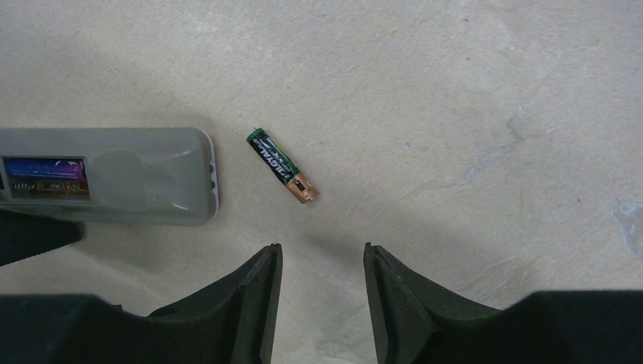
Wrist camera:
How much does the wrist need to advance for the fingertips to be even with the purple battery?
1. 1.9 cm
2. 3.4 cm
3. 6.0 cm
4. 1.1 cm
2. 3.4 cm
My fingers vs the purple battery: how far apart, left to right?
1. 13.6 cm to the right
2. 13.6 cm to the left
2. 13.6 cm to the left
